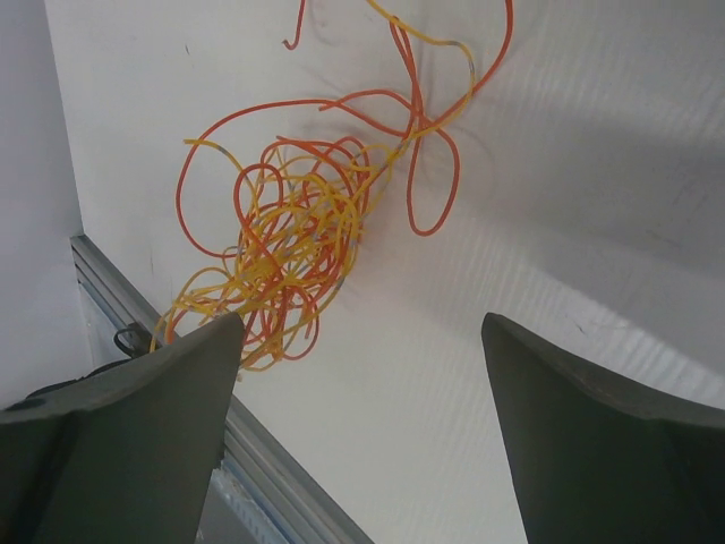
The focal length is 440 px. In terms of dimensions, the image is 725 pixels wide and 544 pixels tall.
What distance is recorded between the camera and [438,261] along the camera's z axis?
202 millimetres

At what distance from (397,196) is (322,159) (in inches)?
1.79

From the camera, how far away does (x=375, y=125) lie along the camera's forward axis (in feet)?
0.67

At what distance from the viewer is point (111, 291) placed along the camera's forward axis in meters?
0.57

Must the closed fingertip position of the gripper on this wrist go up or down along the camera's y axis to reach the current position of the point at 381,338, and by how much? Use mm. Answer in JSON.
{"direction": "down", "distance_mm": 21}

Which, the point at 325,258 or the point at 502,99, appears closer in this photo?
the point at 502,99

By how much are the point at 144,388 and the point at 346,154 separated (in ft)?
0.53

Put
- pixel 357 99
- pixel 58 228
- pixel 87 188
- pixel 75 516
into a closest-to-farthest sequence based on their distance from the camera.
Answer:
pixel 75 516
pixel 357 99
pixel 87 188
pixel 58 228

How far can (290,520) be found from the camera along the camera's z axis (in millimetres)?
377

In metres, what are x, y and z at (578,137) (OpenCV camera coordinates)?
(0.073, -0.045, 0.150)

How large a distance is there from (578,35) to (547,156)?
1.53 inches

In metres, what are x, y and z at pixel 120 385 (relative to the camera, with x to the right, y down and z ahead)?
(-0.048, 0.023, 0.084)

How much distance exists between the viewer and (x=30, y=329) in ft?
2.13

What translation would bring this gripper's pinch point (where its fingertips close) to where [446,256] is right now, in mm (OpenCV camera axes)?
(38, -23, 49)

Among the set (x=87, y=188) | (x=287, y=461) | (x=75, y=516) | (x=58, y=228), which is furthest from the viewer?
(x=58, y=228)

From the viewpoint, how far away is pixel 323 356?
0.922ft

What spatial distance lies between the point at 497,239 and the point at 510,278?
1.7 centimetres

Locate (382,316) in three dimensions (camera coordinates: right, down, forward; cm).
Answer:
(0.8, 2.6, 23.5)

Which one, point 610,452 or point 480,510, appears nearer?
point 610,452

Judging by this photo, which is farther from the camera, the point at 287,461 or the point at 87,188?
the point at 87,188

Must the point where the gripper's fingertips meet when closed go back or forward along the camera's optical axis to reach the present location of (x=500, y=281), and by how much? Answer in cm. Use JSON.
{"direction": "forward", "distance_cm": 3.5}

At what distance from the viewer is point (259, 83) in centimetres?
25.2

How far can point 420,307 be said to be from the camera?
21.6 centimetres

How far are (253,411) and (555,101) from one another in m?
0.33

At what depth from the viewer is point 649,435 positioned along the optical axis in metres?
0.06

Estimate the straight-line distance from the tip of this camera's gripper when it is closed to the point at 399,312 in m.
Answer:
0.08

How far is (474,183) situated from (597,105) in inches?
2.03
